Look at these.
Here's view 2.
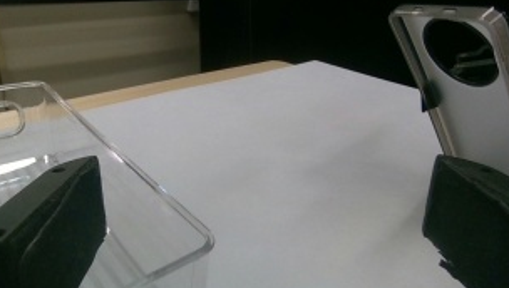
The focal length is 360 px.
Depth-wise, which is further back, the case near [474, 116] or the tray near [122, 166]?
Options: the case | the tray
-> the case
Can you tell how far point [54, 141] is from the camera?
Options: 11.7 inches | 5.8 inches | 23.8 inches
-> 11.7 inches
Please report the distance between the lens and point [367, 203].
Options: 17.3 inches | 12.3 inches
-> 12.3 inches
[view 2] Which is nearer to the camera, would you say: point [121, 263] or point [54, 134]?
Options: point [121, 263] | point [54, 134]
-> point [121, 263]
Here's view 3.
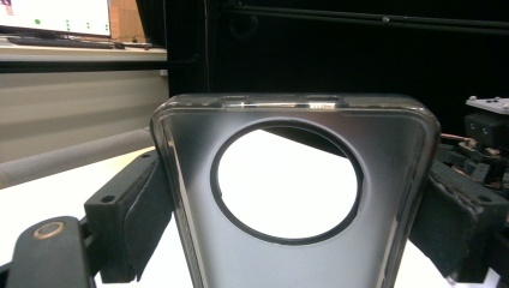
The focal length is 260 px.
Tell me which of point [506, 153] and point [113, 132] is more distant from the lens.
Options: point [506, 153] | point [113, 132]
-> point [113, 132]
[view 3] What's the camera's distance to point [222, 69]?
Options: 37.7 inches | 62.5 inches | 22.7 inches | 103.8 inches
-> 62.5 inches
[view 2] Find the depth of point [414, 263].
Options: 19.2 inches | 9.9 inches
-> 9.9 inches
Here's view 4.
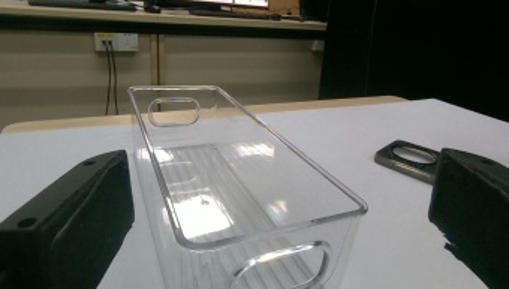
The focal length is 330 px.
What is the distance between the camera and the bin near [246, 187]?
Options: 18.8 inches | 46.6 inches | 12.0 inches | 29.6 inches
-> 12.0 inches
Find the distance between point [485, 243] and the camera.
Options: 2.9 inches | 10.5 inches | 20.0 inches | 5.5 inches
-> 2.9 inches
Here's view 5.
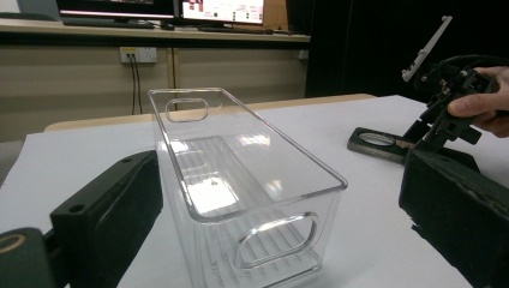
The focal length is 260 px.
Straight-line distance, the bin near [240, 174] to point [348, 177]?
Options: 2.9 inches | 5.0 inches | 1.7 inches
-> 5.0 inches
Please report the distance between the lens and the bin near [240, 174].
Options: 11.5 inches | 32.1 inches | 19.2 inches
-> 11.5 inches
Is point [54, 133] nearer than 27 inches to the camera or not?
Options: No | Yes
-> Yes
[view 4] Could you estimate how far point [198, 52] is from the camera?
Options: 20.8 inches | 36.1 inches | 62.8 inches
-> 62.8 inches
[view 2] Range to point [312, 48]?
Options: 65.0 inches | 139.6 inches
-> 65.0 inches
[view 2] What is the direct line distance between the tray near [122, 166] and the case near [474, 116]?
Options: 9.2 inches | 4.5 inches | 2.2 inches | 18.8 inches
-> 9.2 inches
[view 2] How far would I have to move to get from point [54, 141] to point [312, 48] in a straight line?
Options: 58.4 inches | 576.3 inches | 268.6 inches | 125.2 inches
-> 58.4 inches
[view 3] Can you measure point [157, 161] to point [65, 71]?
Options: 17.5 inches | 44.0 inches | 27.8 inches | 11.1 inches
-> 44.0 inches
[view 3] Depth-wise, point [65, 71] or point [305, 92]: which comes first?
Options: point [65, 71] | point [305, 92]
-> point [65, 71]
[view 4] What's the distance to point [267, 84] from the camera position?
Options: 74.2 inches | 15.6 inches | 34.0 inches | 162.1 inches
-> 74.2 inches
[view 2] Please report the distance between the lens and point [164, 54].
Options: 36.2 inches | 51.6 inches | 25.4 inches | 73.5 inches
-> 73.5 inches
